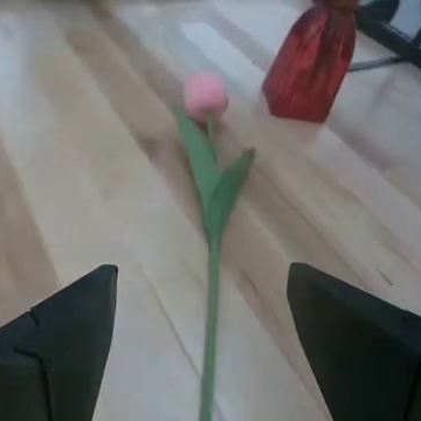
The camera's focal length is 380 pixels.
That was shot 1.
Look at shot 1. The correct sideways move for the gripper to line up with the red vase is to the right.
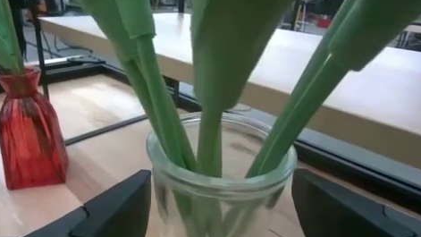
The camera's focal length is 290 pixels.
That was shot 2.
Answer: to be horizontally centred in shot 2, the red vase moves right.
